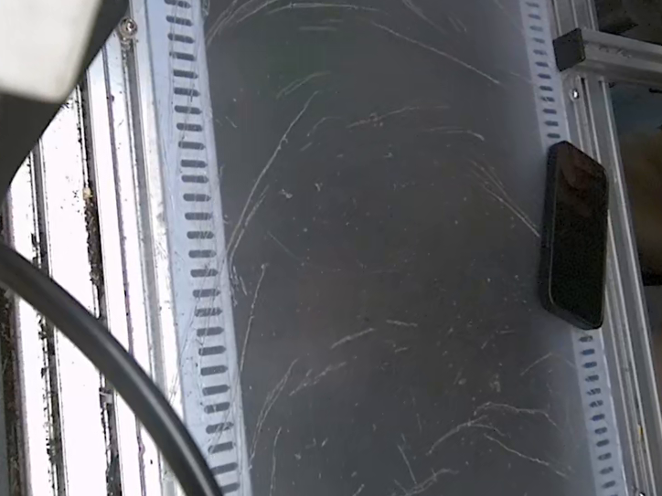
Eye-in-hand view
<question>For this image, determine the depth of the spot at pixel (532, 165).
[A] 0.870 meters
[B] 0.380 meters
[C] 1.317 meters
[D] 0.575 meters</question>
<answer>D</answer>
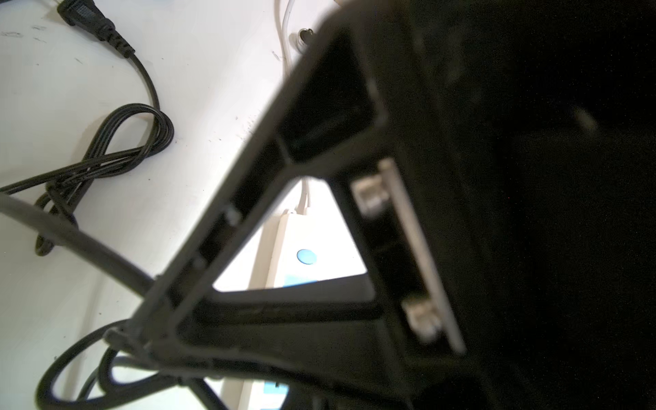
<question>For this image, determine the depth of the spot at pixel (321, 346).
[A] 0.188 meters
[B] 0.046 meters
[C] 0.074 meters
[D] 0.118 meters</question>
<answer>B</answer>
